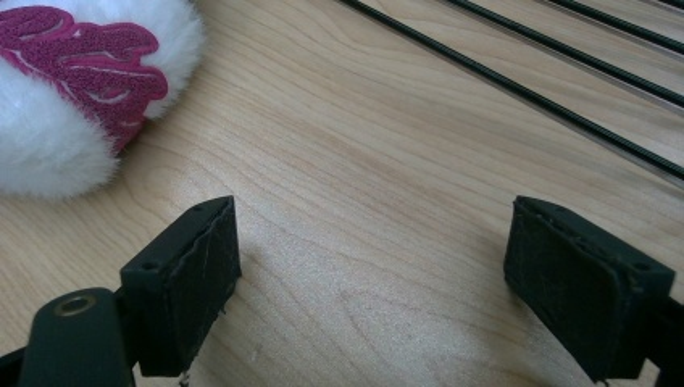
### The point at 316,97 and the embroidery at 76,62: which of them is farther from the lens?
The point at 316,97 is further.

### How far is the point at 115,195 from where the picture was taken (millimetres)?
The point at 115,195 sits about 116 millimetres away.

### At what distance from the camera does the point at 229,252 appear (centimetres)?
Its depth is about 8.5 centimetres.

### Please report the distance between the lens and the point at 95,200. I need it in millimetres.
Approximately 116 millimetres.

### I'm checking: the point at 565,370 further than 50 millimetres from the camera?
Yes.

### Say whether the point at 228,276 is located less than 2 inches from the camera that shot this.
No.

